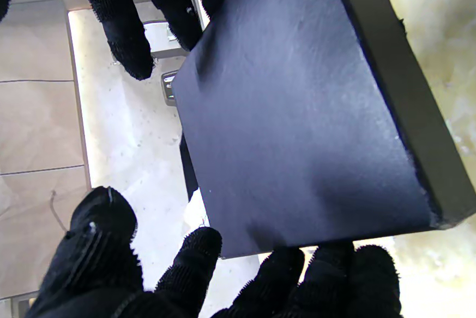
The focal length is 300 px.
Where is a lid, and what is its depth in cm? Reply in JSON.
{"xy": [301, 128], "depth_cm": 13.3}
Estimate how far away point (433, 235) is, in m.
0.221
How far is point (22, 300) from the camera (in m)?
0.514
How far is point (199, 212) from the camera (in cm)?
30.9
